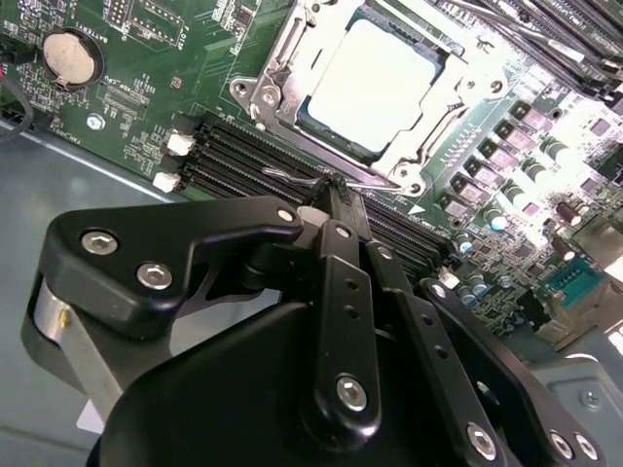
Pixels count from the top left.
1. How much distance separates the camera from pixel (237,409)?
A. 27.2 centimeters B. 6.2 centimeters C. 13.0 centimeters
B
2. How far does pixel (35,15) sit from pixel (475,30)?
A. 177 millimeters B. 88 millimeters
A
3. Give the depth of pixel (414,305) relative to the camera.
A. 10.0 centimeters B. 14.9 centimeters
A
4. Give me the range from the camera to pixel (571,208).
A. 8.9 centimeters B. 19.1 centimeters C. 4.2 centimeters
B
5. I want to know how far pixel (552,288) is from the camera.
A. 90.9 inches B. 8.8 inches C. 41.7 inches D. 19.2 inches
B
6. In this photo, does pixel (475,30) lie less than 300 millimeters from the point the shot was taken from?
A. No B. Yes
B
